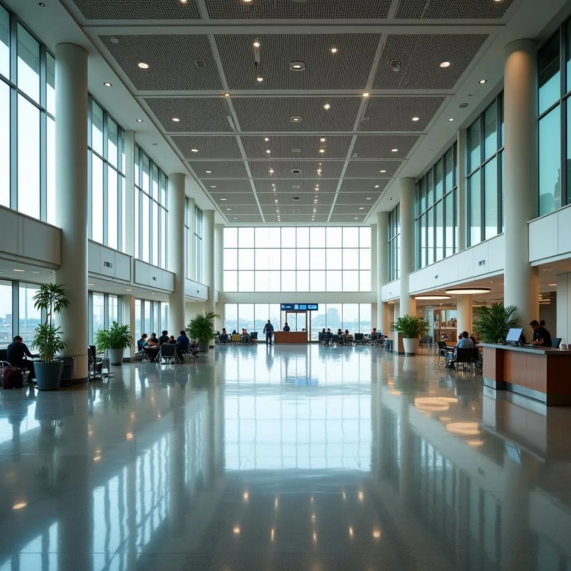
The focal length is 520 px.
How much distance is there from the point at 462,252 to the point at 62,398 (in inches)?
512

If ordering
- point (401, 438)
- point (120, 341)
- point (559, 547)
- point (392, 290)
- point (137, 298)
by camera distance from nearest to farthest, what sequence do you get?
1. point (559, 547)
2. point (401, 438)
3. point (120, 341)
4. point (137, 298)
5. point (392, 290)

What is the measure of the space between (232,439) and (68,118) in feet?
30.6

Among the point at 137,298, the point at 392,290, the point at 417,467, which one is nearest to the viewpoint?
the point at 417,467

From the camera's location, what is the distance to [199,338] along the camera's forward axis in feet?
79.7

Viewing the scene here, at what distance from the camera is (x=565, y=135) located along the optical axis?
37.3 feet

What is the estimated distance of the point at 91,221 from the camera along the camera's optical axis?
15706 mm

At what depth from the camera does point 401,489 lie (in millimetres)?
4601

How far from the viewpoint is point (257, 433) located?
6.92 m

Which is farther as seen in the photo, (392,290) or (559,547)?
(392,290)

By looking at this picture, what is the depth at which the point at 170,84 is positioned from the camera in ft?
46.1

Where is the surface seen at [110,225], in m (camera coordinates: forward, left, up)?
(17.53, 5.83, 2.00)

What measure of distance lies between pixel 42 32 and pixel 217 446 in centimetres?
1059

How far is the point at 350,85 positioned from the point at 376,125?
3.21m

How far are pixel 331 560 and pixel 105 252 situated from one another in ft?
45.8

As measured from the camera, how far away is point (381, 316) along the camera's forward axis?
111 feet

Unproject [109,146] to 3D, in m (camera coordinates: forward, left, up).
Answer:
(17.40, 5.82, 4.58)

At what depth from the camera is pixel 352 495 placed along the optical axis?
447 centimetres

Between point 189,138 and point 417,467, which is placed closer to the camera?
point 417,467

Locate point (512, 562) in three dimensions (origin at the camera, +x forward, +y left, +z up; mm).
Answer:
(3176, -1398, -1704)

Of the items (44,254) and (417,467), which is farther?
(44,254)

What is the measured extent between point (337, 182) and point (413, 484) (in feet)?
68.6

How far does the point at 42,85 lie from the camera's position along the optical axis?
12.8 metres
